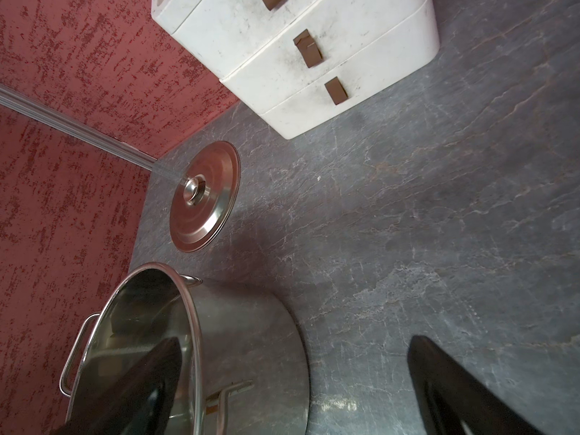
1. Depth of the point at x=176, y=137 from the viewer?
0.785 metres.
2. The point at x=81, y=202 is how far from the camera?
The camera is 0.712 metres from the point at x=81, y=202.
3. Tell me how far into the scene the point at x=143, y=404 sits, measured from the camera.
About 0.077 metres.
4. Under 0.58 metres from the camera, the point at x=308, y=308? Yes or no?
yes
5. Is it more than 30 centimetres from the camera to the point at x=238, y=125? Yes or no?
yes
